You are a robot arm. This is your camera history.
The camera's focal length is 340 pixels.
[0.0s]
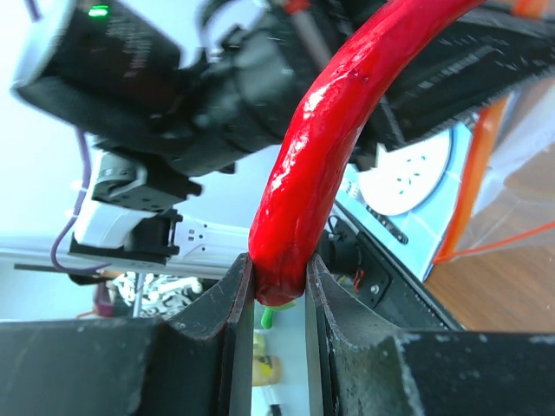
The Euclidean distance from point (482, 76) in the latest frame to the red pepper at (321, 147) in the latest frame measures 9.3 cm.
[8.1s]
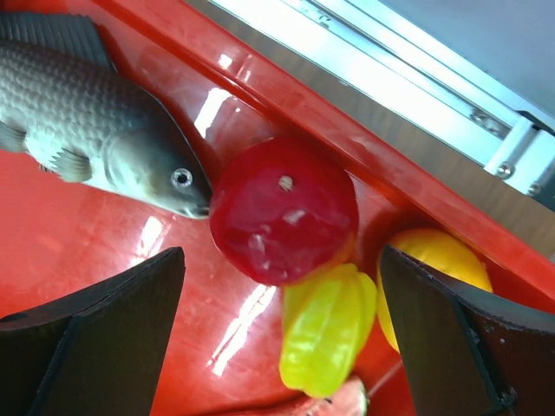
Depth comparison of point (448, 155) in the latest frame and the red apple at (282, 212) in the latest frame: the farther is point (448, 155) in the latest frame.
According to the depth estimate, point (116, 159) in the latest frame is 16.7 cm from the camera.
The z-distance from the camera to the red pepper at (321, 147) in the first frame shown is 10.7 cm.
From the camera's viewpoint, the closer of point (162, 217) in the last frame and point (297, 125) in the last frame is point (297, 125) in the last frame.
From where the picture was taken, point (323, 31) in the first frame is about 13.1 cm away.
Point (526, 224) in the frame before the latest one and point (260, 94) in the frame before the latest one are 35.7 cm apart.
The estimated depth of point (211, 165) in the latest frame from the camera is 20.9 cm.
